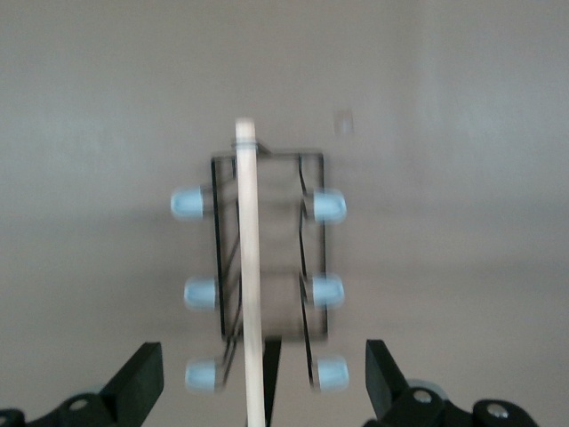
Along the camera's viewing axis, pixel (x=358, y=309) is 16.7 inches out.
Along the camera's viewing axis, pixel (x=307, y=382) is 17.3 inches out.
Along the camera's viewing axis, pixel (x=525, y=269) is 16.2 inches out.
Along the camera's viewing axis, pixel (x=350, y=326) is 16.9 inches out.
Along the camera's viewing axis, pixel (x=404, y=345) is 16.9 inches out.
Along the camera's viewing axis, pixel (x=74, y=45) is 15.6 inches out.
